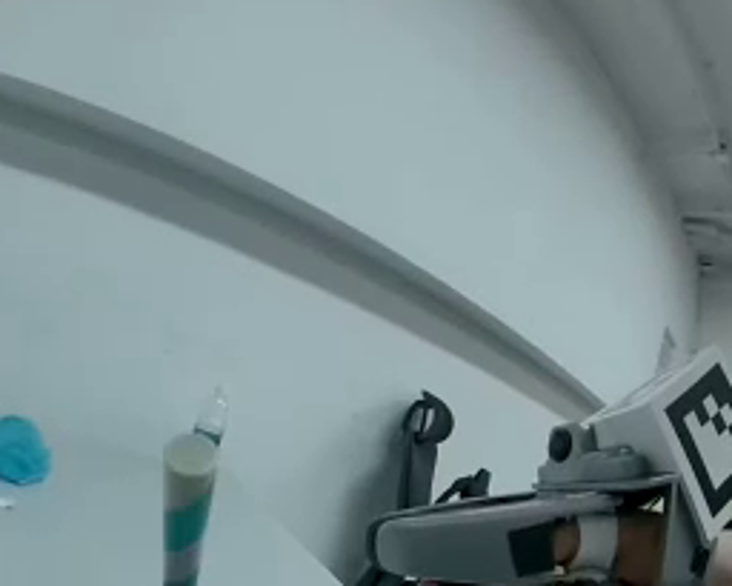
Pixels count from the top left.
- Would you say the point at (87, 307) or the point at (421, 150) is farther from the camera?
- The point at (421, 150).
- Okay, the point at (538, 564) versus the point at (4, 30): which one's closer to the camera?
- The point at (538, 564).
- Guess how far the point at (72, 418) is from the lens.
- 844 mm.
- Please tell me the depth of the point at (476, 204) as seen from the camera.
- 1582 mm.
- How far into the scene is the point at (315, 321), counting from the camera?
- 1326 mm.
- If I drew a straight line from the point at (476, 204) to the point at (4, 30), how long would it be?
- 1425 mm.
